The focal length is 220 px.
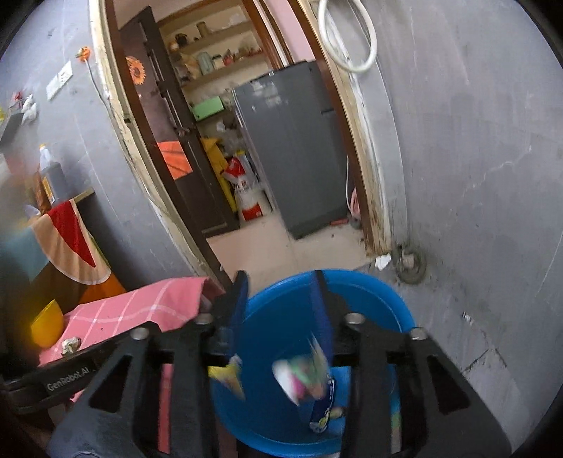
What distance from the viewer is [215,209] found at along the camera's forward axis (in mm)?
1502

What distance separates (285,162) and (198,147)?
686 mm

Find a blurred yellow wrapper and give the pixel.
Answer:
(229, 377)

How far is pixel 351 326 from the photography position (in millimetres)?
72

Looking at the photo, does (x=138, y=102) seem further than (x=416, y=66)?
Yes

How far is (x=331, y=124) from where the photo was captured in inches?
36.79

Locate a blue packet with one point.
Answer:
(326, 405)

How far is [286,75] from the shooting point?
812 mm

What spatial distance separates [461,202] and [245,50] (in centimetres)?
189.4

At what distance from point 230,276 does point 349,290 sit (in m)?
0.926

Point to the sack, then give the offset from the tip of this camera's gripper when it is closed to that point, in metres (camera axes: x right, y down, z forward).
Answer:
(248, 197), offset (-0.212, -0.228, 1.427)

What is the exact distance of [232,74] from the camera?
4.963 feet

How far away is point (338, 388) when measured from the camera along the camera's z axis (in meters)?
0.341

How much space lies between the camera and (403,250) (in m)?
0.769

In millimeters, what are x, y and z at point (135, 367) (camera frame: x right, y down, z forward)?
(-46, 46, 47)

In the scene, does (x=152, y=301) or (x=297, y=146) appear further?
(x=297, y=146)

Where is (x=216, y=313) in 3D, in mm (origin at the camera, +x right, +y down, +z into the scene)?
(-26, 37, 83)

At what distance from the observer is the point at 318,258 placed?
988 mm

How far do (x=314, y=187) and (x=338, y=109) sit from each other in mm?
457

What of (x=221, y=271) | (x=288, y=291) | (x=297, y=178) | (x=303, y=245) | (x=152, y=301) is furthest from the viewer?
(x=303, y=245)
